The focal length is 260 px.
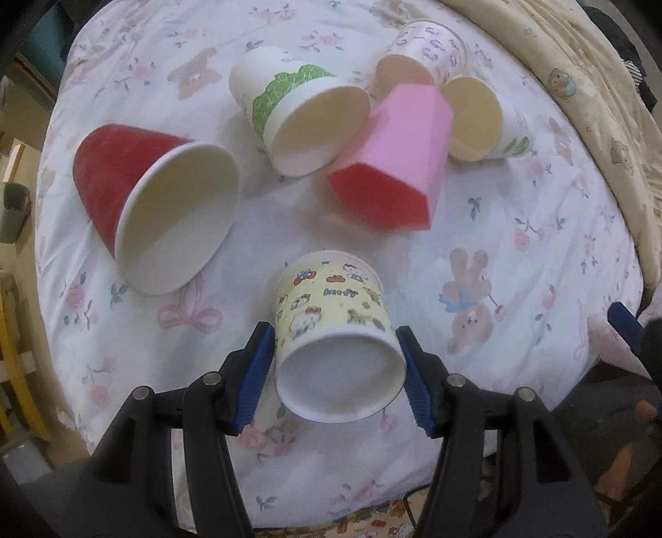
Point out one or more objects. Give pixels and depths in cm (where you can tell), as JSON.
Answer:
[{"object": "pink faceted cup", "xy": [397, 153], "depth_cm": 11.8}, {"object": "red cup", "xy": [153, 207]}, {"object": "yellow cartoon-print paper cup", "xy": [333, 331], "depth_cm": 8.6}, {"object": "white cup", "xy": [480, 120], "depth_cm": 13.9}, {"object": "green-leaf cup", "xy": [298, 120], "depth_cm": 11.3}, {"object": "pink-print cup", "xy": [422, 50]}]

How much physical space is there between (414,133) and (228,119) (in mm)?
138

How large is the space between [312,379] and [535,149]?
30.8 cm

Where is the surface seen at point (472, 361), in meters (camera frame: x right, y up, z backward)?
(0.109, -0.074, -0.167)

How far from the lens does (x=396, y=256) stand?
0.174 m

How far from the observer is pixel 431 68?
0.135 meters

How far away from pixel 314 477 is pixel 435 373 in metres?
0.145

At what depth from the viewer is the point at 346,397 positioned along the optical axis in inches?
3.73

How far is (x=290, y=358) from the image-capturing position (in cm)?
8.8

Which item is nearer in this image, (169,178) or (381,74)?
(169,178)

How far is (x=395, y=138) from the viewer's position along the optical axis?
12.0cm

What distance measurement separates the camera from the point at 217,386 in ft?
0.233

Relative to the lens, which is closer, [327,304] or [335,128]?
[327,304]

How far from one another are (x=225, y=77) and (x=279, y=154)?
0.126 meters

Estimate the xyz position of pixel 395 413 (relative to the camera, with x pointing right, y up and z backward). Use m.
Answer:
(0.046, -0.109, -0.161)

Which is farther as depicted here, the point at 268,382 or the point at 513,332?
the point at 513,332

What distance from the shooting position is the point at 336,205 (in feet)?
0.565

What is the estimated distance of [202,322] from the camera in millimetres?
150
